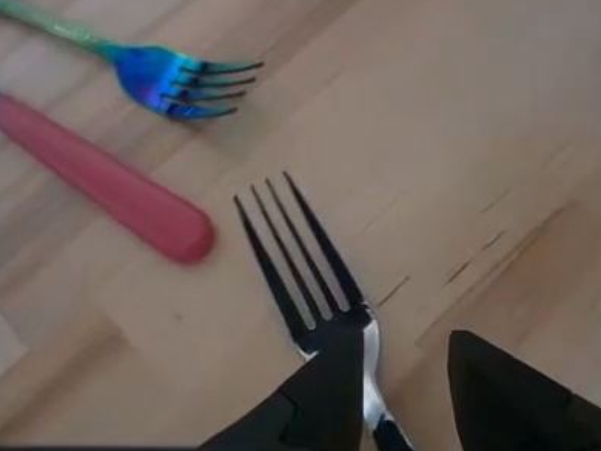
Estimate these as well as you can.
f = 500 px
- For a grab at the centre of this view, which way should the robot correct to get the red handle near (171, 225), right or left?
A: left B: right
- A: left
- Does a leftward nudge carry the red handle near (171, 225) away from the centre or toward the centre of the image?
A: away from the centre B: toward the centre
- A: away from the centre
